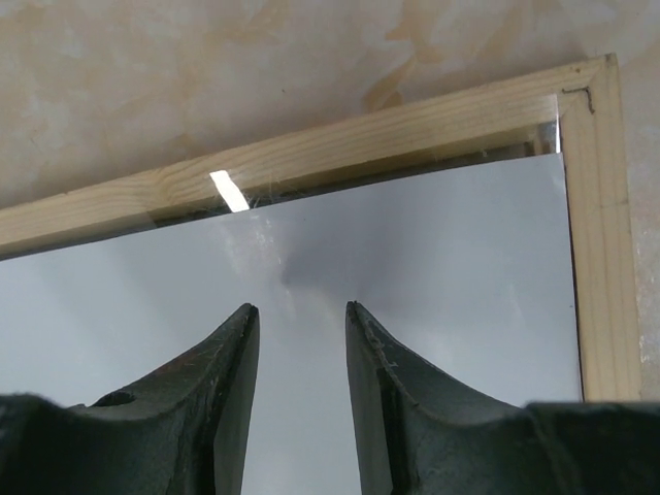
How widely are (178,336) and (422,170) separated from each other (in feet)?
0.415

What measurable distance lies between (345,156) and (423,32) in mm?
48

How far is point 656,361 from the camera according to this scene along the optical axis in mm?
155

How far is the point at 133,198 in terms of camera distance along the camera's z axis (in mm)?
166

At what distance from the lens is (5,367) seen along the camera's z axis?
22.5 cm

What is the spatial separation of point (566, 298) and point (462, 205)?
0.047m

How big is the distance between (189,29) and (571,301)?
0.545 ft

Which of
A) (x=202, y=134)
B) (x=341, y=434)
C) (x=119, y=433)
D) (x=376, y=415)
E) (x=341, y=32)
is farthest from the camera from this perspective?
(x=341, y=434)

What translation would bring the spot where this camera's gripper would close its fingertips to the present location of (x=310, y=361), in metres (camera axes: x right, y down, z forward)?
(0.002, 0.025, 0.033)

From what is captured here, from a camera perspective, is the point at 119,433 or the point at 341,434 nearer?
the point at 119,433

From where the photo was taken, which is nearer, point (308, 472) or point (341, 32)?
point (341, 32)

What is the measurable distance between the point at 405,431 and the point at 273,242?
0.381 feet

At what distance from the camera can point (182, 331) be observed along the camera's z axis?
7.66 inches

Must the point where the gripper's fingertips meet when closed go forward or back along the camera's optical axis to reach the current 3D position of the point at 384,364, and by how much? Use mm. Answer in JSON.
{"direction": "back", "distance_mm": 57}

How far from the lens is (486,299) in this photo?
0.159 m

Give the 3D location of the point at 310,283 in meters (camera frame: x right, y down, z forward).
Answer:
(-0.007, 0.014, 0.170)

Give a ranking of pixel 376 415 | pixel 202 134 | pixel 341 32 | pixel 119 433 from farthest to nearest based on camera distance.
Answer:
pixel 202 134, pixel 341 32, pixel 376 415, pixel 119 433

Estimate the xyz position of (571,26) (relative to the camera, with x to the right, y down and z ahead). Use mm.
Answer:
(72, -66, 134)

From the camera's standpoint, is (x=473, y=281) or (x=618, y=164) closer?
(x=618, y=164)

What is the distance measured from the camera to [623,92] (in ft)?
0.446

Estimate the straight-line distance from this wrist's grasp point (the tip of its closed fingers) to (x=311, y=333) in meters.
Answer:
0.032

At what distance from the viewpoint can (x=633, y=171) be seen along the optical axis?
141 millimetres

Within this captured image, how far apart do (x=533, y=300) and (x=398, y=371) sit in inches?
3.44

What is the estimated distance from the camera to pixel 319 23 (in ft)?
0.495

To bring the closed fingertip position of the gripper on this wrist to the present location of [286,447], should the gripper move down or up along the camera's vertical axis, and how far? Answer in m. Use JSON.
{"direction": "down", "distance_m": 0.070}

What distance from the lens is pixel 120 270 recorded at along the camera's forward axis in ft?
0.618

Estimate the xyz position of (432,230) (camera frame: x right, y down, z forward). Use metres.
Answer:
(0.035, -0.006, 0.155)
